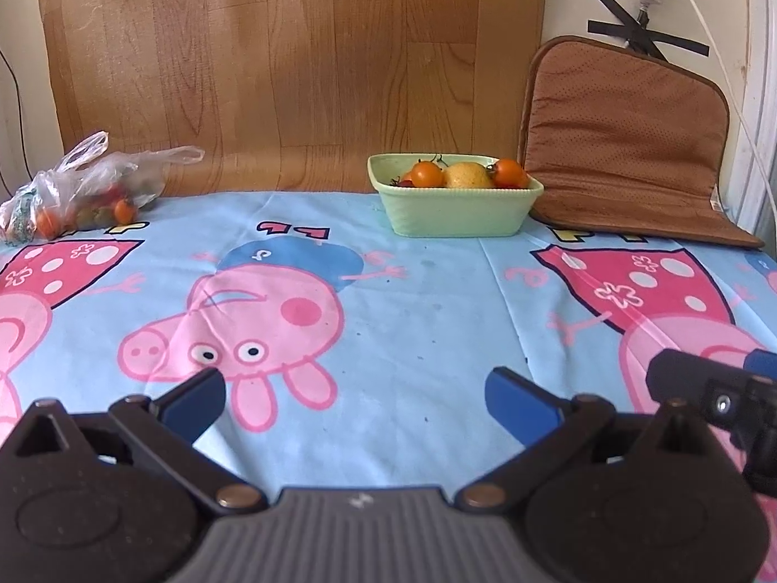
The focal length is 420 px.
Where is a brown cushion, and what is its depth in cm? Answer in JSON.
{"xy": [624, 134], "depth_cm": 48.4}
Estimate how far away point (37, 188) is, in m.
0.42
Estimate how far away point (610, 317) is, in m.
0.28
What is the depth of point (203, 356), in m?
0.25
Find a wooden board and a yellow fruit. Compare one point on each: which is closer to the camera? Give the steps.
Wooden board: at (296, 36), depth ≈ 47.1 cm
Yellow fruit: at (466, 174), depth ≈ 39.0 cm
Comparison: 39.0 < 47.1
Closer: yellow fruit
